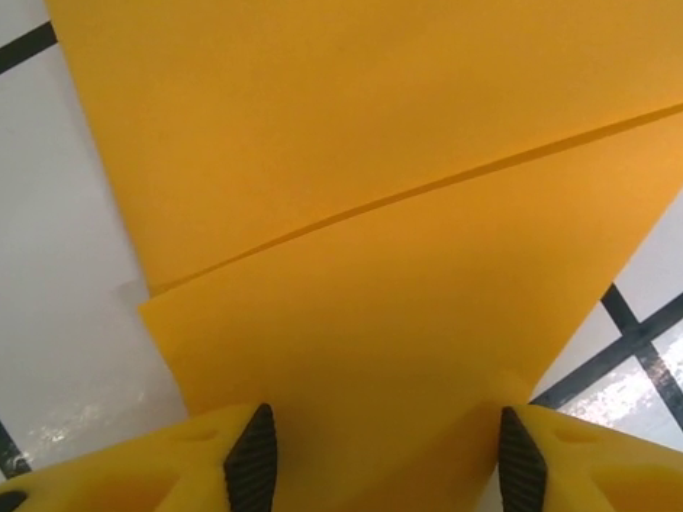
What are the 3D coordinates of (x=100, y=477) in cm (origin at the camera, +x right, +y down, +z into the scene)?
(-2.9, 2.6, 7.2)

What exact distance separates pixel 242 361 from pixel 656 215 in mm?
77

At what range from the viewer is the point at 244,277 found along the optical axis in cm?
9.7

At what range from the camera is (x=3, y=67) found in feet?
0.32

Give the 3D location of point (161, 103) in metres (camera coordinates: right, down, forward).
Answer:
(-0.030, -0.025, 0.096)

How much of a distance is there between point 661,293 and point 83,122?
0.350ft

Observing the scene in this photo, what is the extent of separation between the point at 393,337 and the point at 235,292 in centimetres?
2.7

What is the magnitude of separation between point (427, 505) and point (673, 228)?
0.219ft

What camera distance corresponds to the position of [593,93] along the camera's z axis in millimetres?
97

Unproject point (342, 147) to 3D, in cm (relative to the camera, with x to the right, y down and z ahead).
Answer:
(0.0, -1.8, 9.7)

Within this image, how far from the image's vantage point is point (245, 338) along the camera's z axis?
3.83 inches

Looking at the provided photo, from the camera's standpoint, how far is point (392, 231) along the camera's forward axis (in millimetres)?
97

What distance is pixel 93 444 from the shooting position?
0.10 m

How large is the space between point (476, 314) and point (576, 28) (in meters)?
0.05

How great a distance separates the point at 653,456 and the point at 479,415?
0.03 m

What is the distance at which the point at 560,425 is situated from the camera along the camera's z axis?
0.08m

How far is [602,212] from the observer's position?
0.320ft

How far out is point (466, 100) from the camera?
97 mm
